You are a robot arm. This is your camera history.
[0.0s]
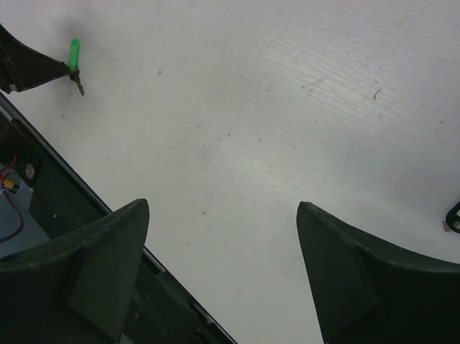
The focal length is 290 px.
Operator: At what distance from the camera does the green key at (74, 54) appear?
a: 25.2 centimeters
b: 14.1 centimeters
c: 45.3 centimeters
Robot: c: 45.3 centimeters
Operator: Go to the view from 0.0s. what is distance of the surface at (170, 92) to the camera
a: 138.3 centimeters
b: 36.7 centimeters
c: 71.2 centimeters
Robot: b: 36.7 centimeters
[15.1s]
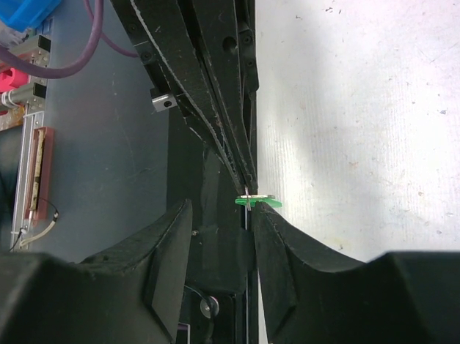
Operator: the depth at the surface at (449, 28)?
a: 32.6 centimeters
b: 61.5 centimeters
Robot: a: 32.6 centimeters
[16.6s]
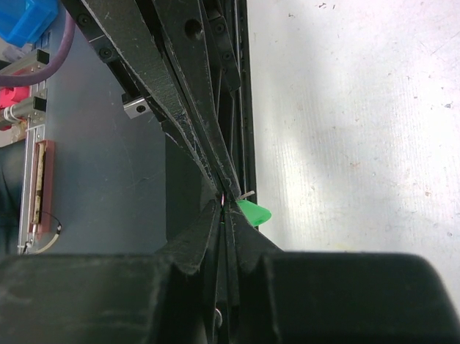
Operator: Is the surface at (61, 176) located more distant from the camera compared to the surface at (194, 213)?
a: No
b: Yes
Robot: b: Yes
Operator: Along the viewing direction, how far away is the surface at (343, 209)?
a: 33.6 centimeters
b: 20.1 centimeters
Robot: a: 33.6 centimeters
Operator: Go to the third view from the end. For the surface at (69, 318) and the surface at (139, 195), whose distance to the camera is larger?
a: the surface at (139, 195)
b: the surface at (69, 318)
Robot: a: the surface at (139, 195)
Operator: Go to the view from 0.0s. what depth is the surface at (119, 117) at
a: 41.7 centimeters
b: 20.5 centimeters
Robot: a: 41.7 centimeters
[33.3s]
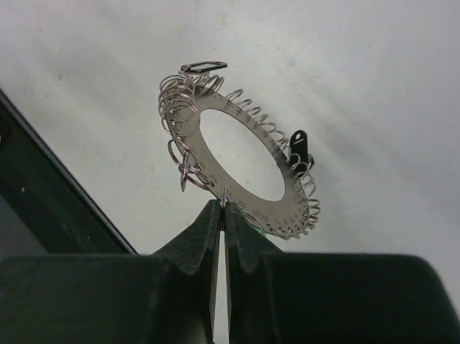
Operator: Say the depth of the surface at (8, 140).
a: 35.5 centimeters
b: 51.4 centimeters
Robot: b: 51.4 centimeters
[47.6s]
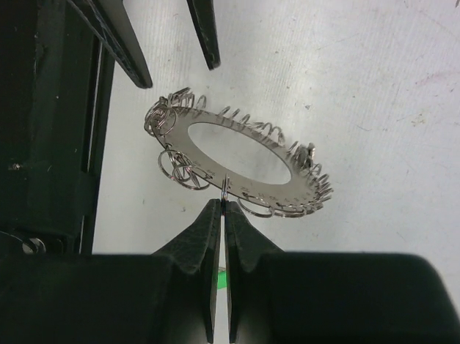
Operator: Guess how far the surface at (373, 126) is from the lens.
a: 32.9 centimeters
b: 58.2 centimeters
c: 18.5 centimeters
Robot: a: 32.9 centimeters
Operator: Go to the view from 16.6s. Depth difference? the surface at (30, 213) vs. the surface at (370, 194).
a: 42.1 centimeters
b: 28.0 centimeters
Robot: b: 28.0 centimeters
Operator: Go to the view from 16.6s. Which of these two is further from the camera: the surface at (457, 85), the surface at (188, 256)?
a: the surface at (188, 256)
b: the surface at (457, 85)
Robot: b: the surface at (457, 85)
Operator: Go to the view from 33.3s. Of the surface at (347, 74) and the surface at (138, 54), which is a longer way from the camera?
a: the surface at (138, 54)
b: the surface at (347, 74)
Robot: a: the surface at (138, 54)
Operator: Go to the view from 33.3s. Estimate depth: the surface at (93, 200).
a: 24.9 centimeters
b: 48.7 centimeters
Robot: b: 48.7 centimeters
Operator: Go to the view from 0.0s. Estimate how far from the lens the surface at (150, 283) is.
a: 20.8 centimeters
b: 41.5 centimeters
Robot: b: 41.5 centimeters
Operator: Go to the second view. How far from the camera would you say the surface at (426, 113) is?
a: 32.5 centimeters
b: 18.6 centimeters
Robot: a: 32.5 centimeters
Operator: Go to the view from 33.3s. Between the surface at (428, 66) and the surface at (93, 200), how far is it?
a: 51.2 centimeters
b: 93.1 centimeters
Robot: a: 51.2 centimeters
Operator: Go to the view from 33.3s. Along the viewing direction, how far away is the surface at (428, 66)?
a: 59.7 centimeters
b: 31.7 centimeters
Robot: b: 31.7 centimeters
